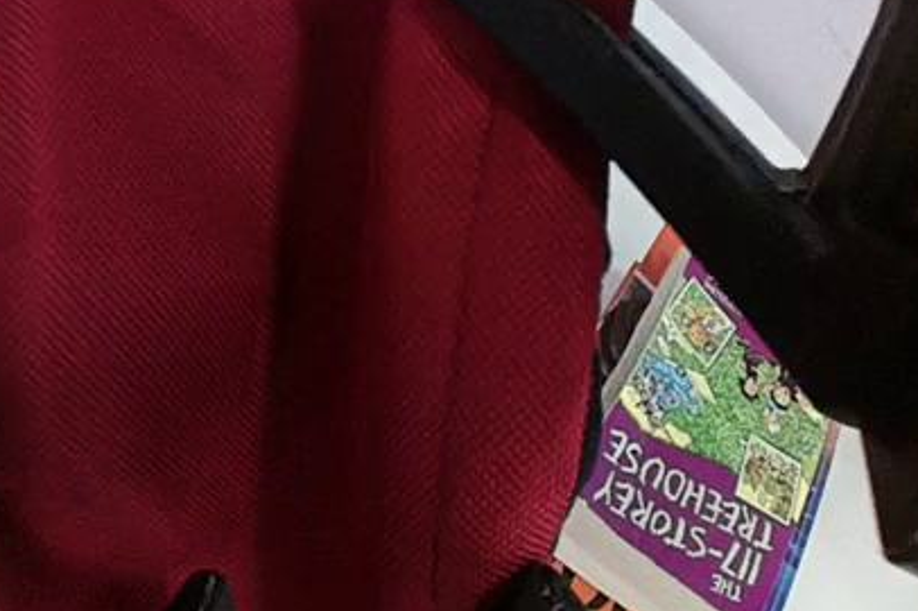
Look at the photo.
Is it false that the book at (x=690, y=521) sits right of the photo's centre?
no
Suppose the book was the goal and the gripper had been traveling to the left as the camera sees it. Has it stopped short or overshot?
overshot
